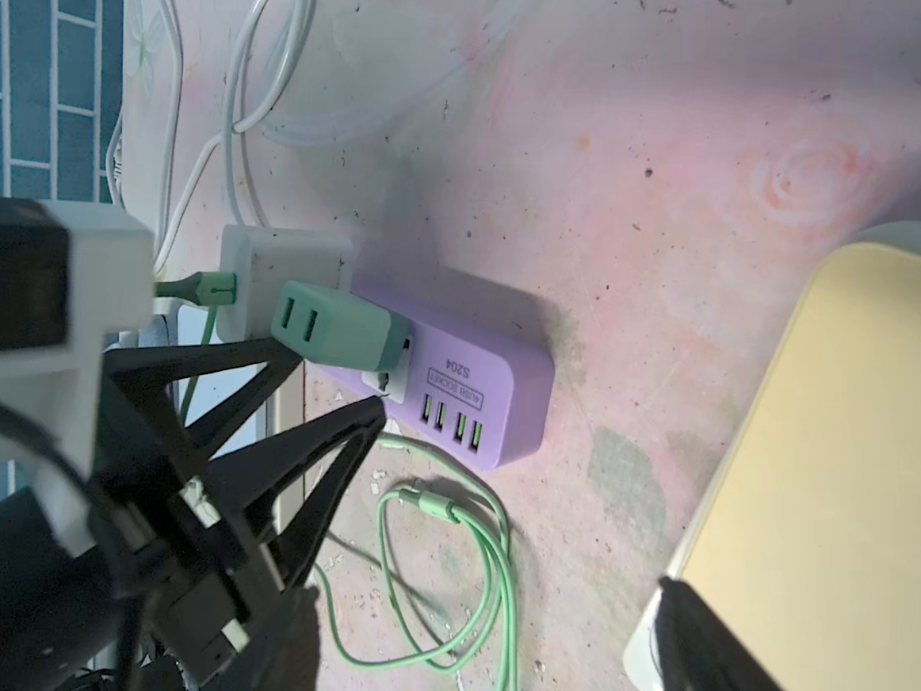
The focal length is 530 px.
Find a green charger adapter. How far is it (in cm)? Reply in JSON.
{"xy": [332, 326], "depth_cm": 23.5}
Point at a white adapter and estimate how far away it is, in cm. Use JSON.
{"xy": [269, 256], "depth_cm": 24.4}
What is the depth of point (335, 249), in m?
0.27
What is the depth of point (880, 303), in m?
0.14
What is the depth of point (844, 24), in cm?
17.0
